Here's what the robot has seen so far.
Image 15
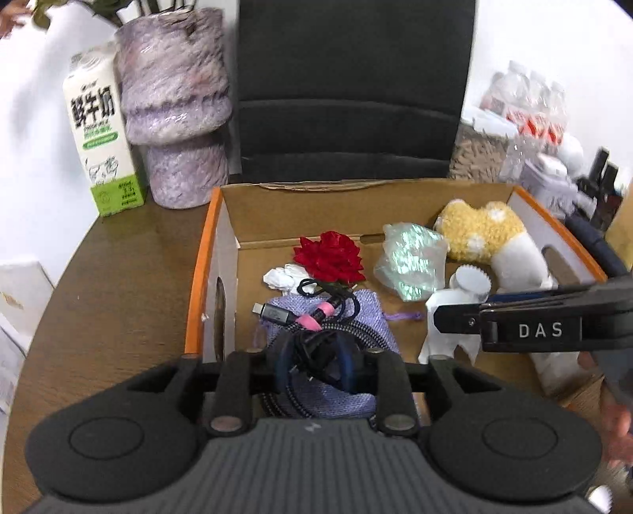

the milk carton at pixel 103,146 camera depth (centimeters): 27.7
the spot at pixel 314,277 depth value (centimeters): 22.8
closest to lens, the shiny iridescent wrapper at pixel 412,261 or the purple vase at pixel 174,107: shiny iridescent wrapper
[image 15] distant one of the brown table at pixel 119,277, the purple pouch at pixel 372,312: brown table
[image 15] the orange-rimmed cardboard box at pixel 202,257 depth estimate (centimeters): 17.2
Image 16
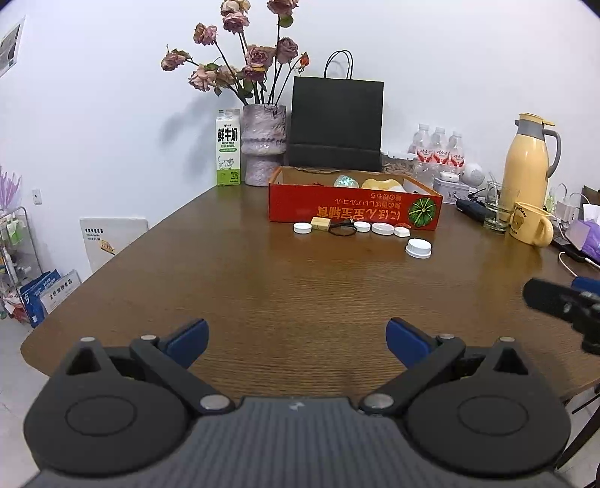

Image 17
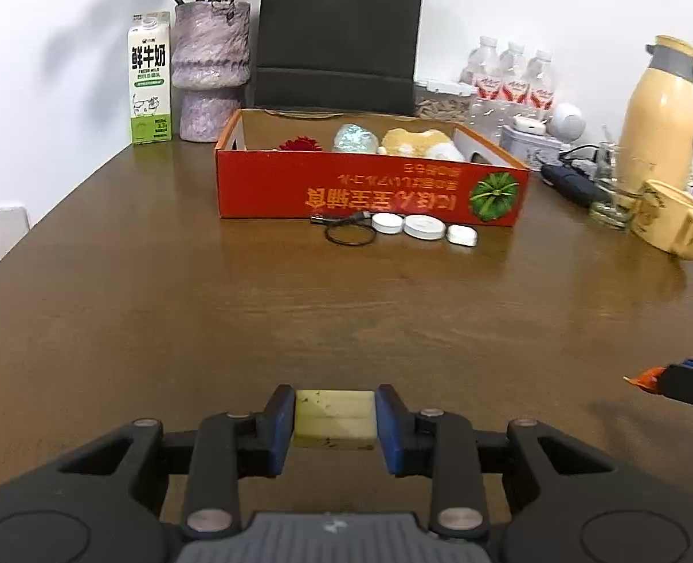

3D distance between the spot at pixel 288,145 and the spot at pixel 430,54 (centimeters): 37.5
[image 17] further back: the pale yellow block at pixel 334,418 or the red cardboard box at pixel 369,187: red cardboard box
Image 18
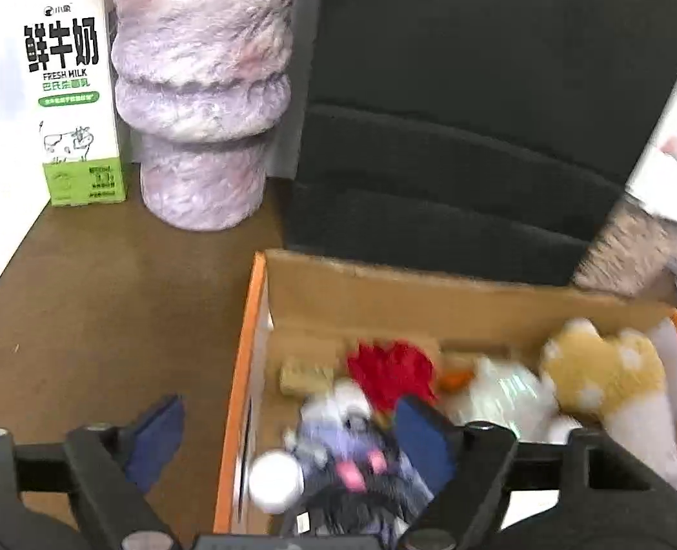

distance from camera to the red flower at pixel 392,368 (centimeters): 28.4
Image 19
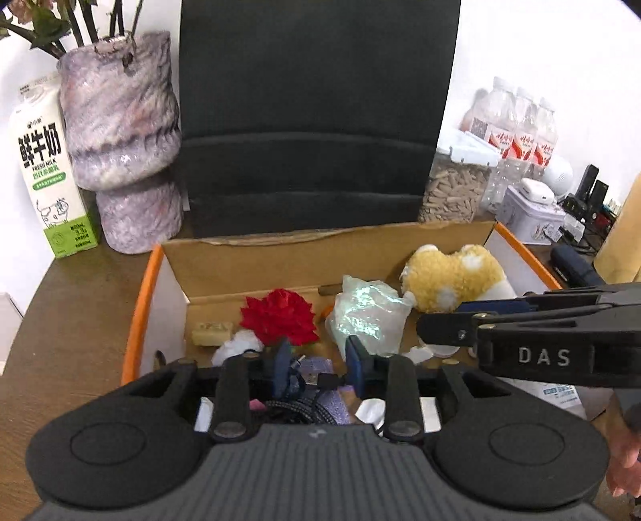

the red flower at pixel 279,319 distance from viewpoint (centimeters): 21.2
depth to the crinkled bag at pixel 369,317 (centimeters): 19.2
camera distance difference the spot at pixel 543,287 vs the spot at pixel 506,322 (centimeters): 11.6
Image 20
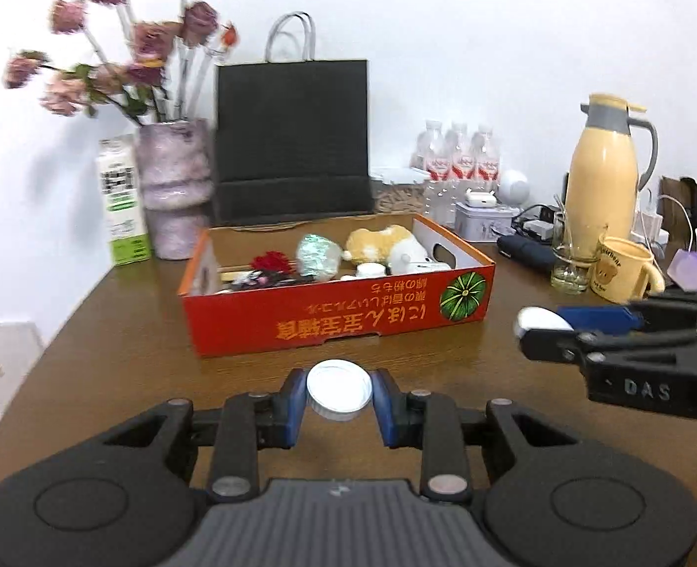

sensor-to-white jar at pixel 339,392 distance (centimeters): 14.4
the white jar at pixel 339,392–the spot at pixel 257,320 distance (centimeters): 21.0
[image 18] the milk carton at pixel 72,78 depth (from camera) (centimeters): 30.1
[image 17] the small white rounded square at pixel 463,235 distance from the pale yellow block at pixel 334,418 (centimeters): 30.9
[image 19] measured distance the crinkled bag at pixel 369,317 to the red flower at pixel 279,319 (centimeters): 6.5
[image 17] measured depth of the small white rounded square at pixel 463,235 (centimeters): 41.0
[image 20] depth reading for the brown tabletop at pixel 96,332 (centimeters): 38.5
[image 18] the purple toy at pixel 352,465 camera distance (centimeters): 24.8
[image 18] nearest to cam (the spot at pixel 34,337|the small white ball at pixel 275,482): small white ball at pixel 275,482
